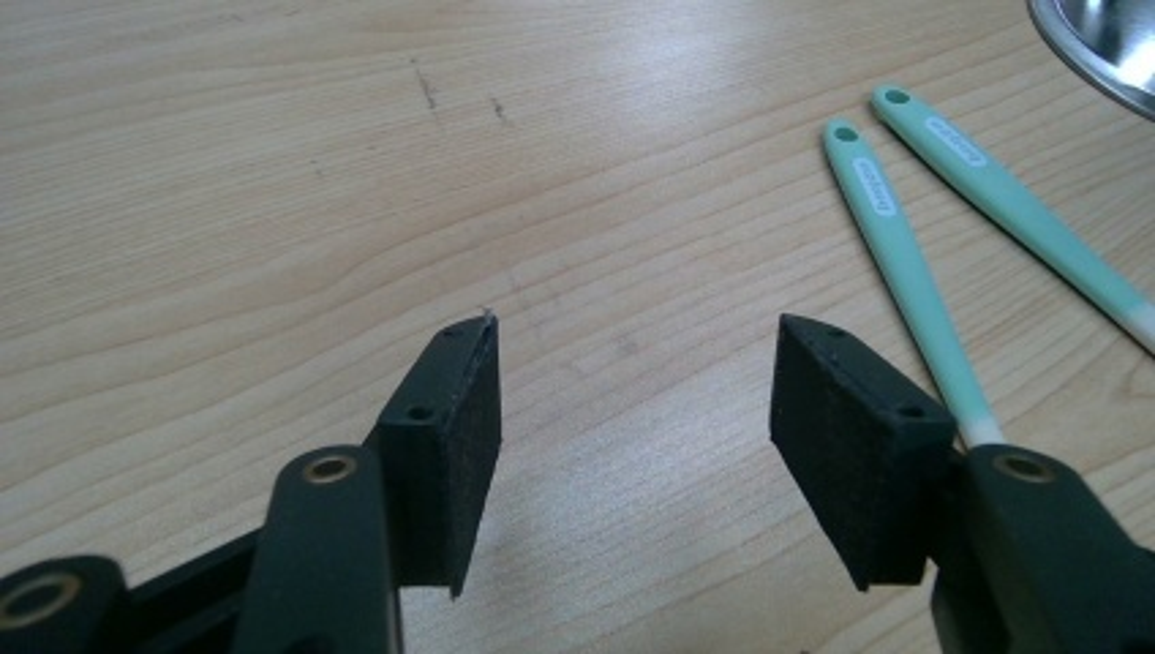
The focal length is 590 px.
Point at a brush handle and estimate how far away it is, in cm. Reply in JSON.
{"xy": [984, 183], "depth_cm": 18.5}
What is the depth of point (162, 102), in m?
0.205
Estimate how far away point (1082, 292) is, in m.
0.173
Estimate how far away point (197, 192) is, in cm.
18.5
